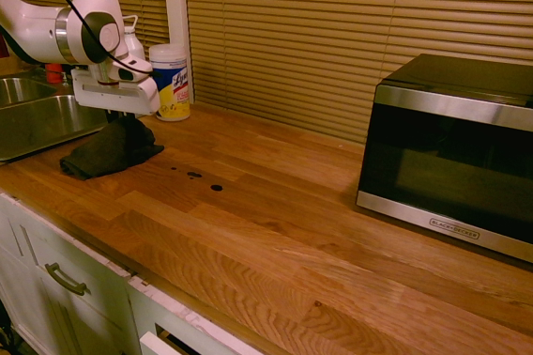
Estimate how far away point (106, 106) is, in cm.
82.2
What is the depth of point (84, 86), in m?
0.814
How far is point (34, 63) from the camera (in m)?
0.682
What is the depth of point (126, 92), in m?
0.788
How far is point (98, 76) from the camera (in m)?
0.753
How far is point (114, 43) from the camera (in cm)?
67.8
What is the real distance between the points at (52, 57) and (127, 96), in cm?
16.6
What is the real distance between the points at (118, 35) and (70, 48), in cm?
10.0
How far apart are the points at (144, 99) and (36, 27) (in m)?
0.225
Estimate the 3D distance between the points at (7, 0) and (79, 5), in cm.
10.6
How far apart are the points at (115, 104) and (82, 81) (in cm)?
8.6
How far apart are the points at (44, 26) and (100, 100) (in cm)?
21.0
